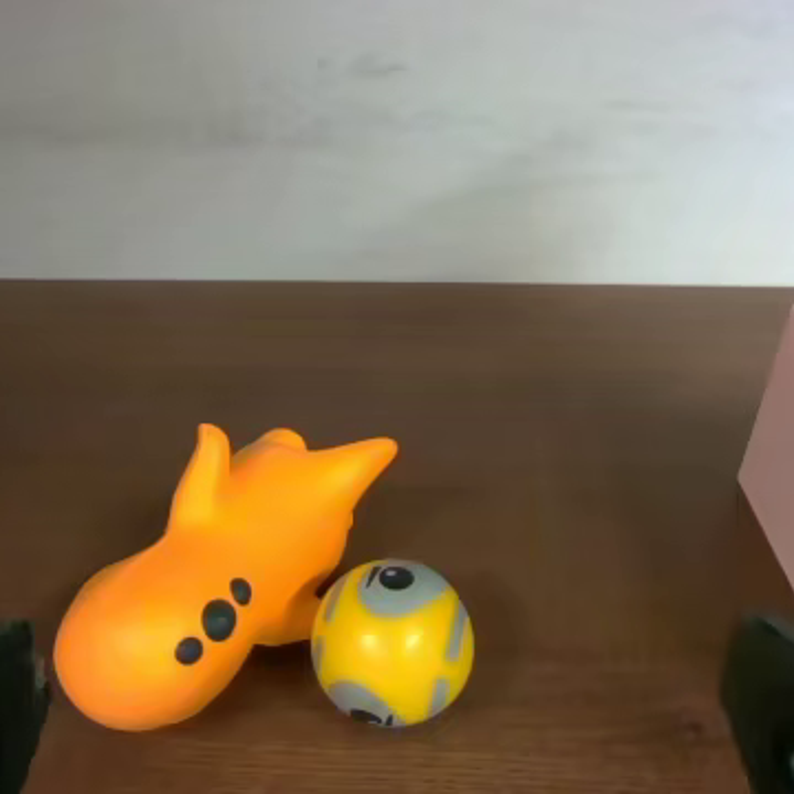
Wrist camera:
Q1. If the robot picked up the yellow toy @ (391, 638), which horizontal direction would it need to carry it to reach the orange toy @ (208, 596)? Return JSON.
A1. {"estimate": "left"}

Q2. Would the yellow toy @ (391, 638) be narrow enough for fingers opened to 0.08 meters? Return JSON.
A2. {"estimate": true}

